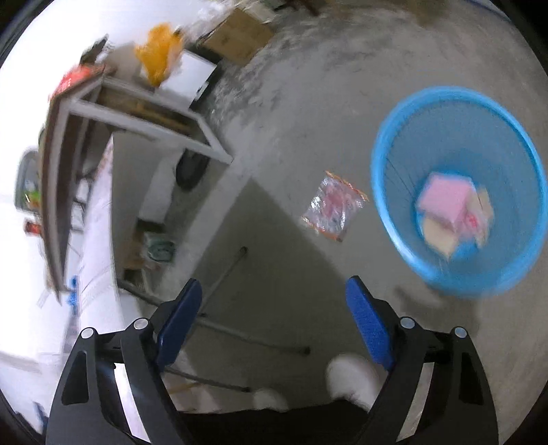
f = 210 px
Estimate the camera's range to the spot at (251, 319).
63.2 centimeters
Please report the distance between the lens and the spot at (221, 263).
77.4 centimeters
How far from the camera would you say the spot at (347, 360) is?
39.3 centimeters
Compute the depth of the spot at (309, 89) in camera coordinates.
60.7 centimeters
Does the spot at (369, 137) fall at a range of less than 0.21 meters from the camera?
no
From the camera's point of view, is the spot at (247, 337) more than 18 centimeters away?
yes
